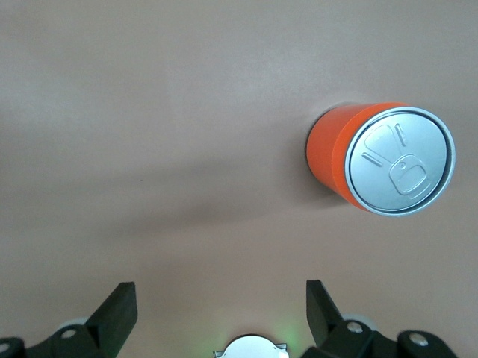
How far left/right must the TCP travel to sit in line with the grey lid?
25.0 centimeters right
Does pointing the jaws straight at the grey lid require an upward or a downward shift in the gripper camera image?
up
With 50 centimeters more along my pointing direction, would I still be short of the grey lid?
no
